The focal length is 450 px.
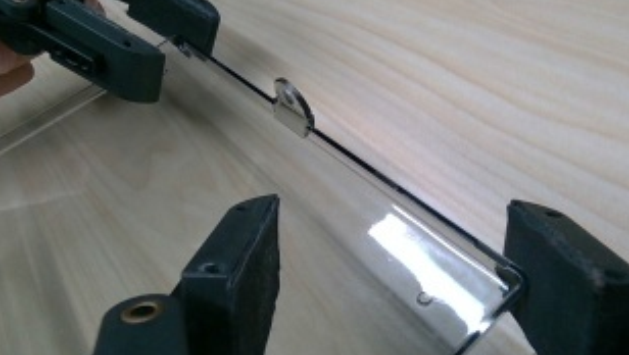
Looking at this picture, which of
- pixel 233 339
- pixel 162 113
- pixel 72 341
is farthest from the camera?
pixel 162 113

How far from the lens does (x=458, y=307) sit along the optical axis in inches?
5.04

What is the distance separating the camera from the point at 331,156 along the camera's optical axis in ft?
0.603

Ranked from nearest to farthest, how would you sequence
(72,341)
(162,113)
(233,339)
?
(233,339) < (72,341) < (162,113)

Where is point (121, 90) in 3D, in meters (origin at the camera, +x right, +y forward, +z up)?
(-0.069, 0.167, 0.031)

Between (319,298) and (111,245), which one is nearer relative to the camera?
(319,298)

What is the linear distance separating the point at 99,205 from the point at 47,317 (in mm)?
54

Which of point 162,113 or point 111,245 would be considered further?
point 162,113

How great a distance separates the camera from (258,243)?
3.08 inches

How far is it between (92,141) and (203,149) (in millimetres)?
74

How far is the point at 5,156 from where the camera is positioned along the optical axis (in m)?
0.266

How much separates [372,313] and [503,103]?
0.327 ft

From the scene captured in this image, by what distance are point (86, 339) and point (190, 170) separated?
79 mm

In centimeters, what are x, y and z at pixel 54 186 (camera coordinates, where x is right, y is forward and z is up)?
(-12.9, 23.1, -0.5)

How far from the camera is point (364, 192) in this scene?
0.167m

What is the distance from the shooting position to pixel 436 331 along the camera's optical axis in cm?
12.6

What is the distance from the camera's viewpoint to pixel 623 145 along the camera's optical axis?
5.66 inches

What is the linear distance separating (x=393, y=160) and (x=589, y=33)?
0.103m

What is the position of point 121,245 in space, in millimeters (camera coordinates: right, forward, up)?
(-79, 189, -29)

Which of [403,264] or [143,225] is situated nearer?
[403,264]

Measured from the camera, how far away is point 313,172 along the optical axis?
0.182 meters

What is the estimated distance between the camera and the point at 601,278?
62 millimetres

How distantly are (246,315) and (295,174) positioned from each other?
0.378 feet
